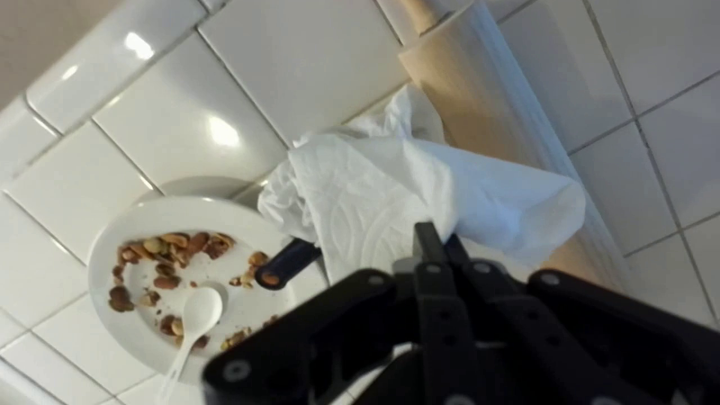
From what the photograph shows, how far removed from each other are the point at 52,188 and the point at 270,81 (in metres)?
0.208

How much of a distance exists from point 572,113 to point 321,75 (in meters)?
0.183

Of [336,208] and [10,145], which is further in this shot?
[10,145]

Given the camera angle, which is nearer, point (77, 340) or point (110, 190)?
point (110, 190)

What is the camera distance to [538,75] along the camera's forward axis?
0.941 feet

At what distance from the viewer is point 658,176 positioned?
1.034 ft

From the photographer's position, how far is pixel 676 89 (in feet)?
0.943

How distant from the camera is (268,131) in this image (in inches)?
12.25

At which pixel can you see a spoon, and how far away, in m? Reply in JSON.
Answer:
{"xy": [202, 313], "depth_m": 0.370}

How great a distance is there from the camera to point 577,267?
286mm

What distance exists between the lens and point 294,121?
307mm

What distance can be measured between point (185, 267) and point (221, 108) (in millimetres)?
142

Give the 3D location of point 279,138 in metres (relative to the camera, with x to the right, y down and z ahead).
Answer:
(-0.062, -0.049, 0.313)

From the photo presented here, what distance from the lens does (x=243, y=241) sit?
1.114 ft

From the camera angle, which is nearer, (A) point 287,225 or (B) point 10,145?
(A) point 287,225

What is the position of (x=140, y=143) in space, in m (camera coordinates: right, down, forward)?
(-0.171, -0.046, 0.319)

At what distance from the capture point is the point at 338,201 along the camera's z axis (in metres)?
0.187

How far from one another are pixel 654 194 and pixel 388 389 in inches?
12.97
